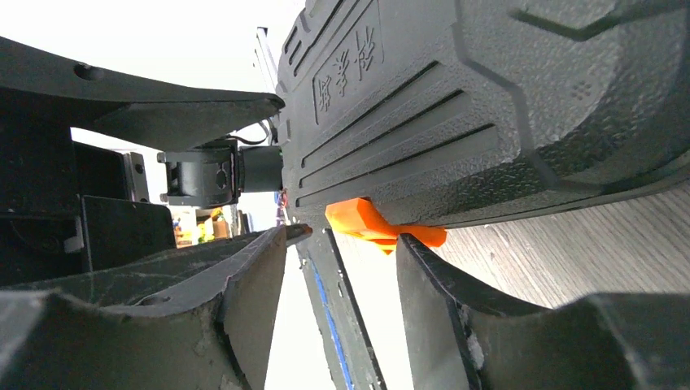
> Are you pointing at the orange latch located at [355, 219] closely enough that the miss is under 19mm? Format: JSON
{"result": true}
